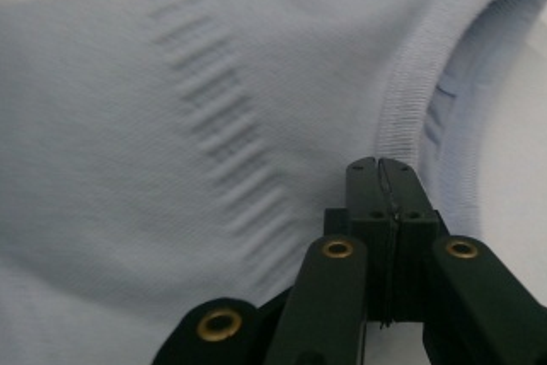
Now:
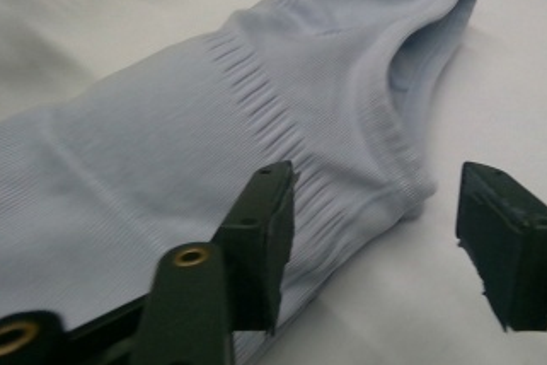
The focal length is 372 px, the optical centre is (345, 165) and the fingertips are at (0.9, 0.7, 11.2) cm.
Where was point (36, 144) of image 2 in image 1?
out of view
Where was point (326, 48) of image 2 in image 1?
[350, 8]
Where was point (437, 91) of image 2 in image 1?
[493, 102]
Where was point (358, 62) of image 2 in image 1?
[402, 35]
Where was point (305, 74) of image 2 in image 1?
[312, 46]
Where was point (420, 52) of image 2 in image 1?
[478, 38]
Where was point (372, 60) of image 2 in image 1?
[425, 35]
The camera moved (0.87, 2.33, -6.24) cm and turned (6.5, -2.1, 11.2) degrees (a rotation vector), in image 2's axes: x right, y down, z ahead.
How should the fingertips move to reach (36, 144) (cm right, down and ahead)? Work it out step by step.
In image 1: out of view, so can't triangulate
Estimated depth ≈ 15.2 cm
Right of the camera ≈ -12.8 cm
Down from the camera ≈ -0.9 cm
From the fingertips = (right, down, depth) − fingertips = (-12.8, -0.9, 15.2) − (0.9, 0.7, 11.2) = (-13.7, -1.6, 4.0) cm
Would closing now pinch that exact spot? no
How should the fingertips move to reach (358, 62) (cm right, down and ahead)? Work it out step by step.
In image 1: (402, 35)
Lens distortion: small
Without the rotation = (402, 35) rotated by (-6.5, 2.1, -11.2) degrees = (392, 70)
Shift in x = 392 − 358 = 34 px
Pixels from centre = 392 − 345 = 47 px
Depth = (focal length × move right − pixels from centre × move ahead) / shift = (372 × 0.87 − 47 × (-6.24)) / 34 = (323.64 − (-293.28)) / 34 = 616.92 / 34 = 18.1 cm
Right of the camera = (x − centre x) × depth / focal length = (358 − 345) × 18.1 / 372 = 0.6 cm
Down from the camera = (y − centre y) × depth / focal length = (62 − 165) × 18.1 / 372 = -5.0 cm
From the fingertips = (right, down, depth) − fingertips = (0.6, -5.0, 18.1) − (0.9, 0.7, 11.2) = (-0.3, -5.7, 6.9) cm
Would closing now pinch that exact spot? no
